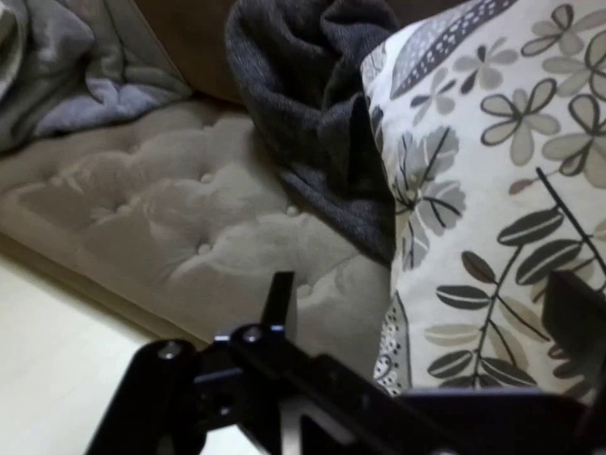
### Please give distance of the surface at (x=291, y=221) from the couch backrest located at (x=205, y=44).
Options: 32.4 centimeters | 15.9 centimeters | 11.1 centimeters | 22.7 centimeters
32.4 centimeters

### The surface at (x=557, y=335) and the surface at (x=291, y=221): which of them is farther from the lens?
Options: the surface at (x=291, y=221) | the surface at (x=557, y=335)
the surface at (x=291, y=221)

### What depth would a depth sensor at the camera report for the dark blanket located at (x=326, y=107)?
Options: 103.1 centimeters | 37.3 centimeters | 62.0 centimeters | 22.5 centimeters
62.0 centimeters

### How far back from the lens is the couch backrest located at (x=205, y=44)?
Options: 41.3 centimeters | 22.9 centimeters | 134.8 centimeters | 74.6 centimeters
74.6 centimeters

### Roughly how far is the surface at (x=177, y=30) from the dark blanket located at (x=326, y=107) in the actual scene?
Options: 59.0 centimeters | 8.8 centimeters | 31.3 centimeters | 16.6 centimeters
31.3 centimeters

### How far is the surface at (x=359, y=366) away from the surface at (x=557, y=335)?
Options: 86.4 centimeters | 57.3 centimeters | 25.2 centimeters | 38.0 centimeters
38.0 centimeters

